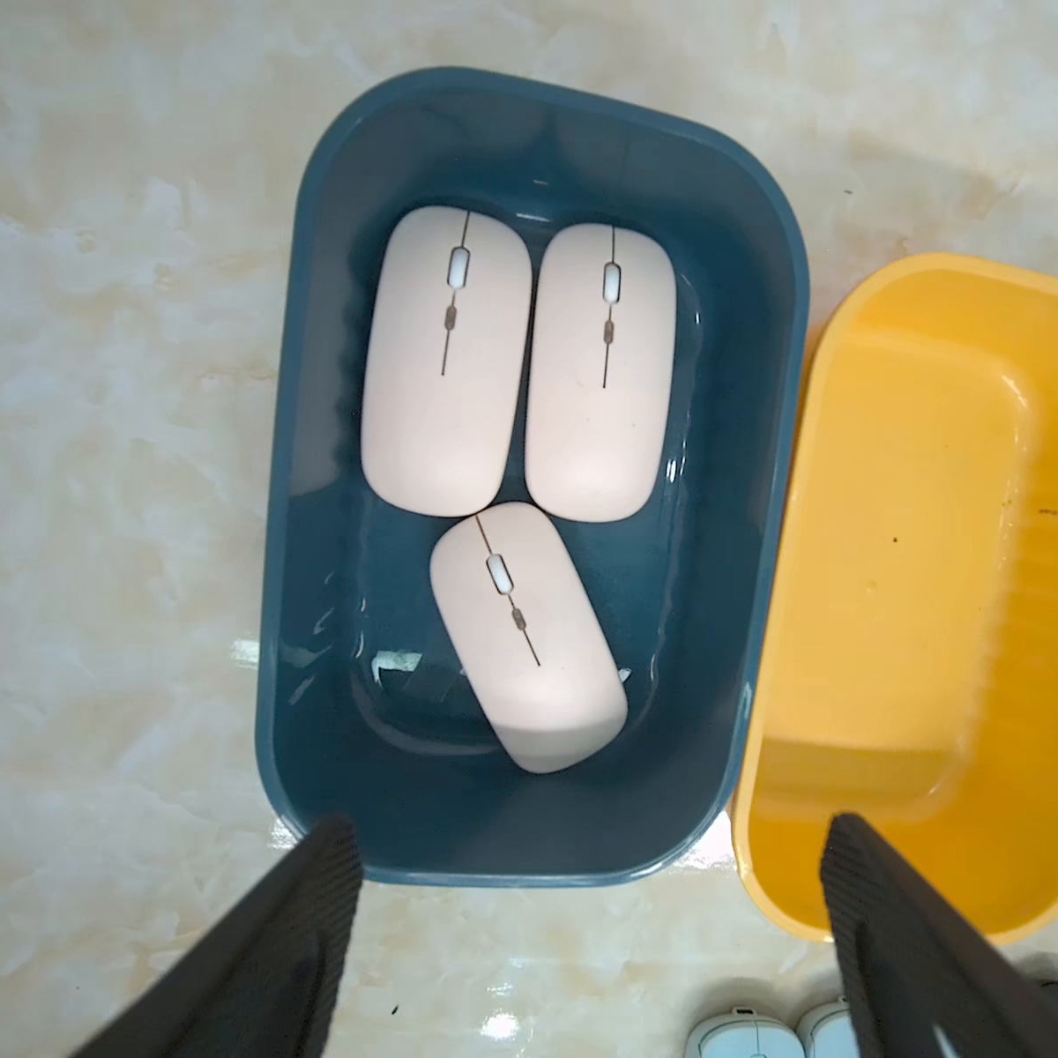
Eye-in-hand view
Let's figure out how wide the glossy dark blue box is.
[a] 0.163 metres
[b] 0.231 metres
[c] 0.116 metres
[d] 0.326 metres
a
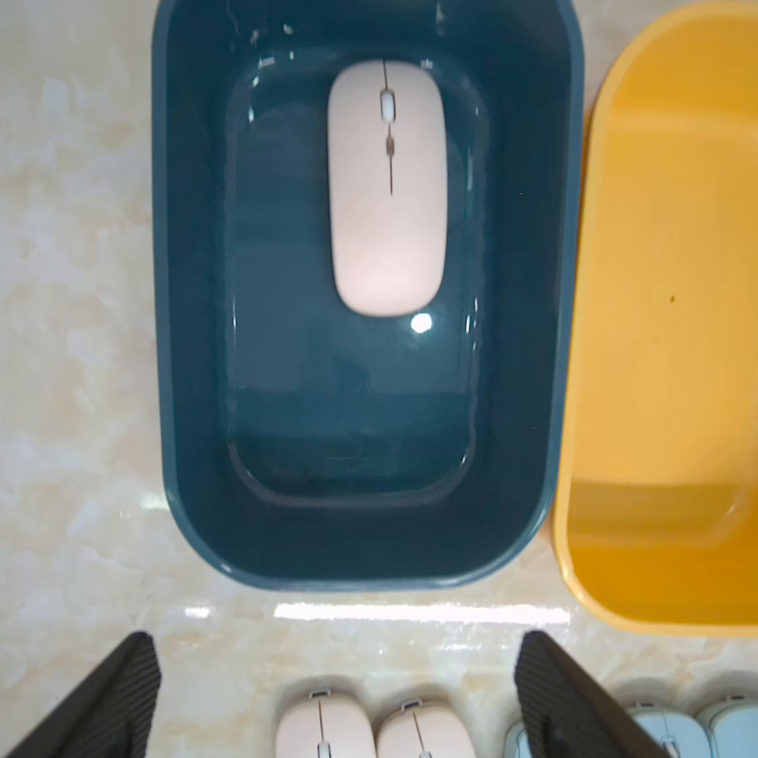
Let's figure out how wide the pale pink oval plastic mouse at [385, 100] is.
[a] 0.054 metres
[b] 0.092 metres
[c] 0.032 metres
a
